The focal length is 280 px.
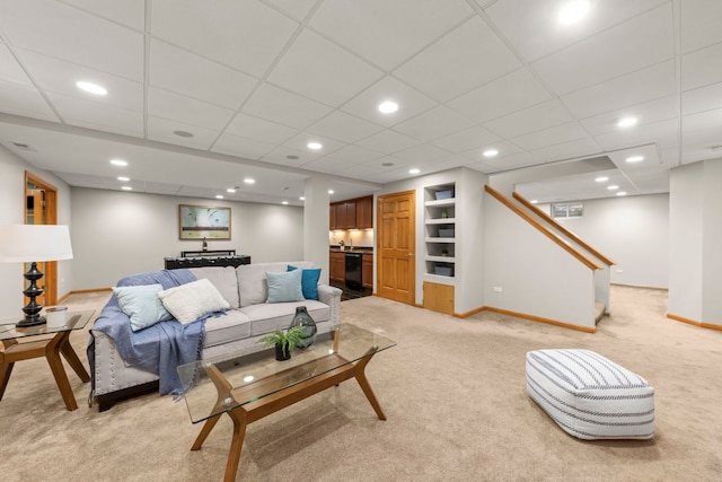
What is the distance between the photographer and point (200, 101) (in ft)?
7.95

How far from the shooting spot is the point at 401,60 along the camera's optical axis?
1.86 metres

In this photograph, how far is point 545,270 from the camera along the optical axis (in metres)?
4.41

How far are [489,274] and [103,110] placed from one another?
558cm

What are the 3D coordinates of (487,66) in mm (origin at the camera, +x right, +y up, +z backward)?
(857, 1181, -1907)

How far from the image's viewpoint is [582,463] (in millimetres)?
1652

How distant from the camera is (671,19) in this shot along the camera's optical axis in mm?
1484

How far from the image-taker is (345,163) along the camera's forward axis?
14.4 feet

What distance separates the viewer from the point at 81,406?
2.14 m

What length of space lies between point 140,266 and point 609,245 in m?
12.3

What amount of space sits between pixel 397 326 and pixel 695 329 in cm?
425

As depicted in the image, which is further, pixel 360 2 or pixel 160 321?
pixel 160 321

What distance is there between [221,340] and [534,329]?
4078 mm

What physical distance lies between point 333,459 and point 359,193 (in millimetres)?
5986

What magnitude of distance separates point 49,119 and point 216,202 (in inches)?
210

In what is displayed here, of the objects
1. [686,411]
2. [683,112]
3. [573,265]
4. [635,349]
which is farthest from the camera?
[573,265]

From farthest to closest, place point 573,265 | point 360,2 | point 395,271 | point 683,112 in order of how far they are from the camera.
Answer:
point 395,271, point 573,265, point 683,112, point 360,2

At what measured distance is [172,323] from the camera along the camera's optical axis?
2.54m

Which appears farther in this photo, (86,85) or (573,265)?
(573,265)

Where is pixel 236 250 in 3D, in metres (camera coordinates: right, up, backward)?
(-3.73, -0.27, -8.45)

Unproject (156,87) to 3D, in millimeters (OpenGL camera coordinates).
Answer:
(-1588, 1190, -2191)

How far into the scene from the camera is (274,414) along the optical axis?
2.08 meters

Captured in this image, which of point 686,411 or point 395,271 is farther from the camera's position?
point 395,271
